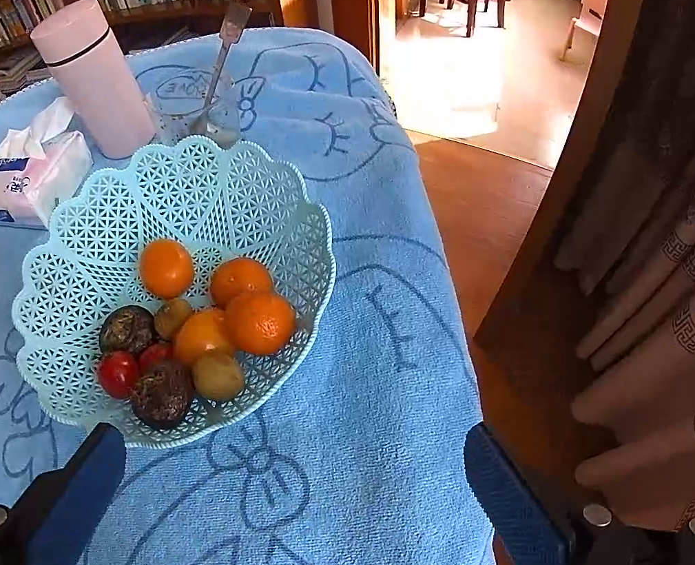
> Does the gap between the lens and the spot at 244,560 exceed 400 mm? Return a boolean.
false
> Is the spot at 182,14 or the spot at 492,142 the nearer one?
spot at 182,14
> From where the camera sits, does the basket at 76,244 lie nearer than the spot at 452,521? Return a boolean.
false
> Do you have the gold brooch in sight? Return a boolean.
false
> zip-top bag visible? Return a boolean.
false
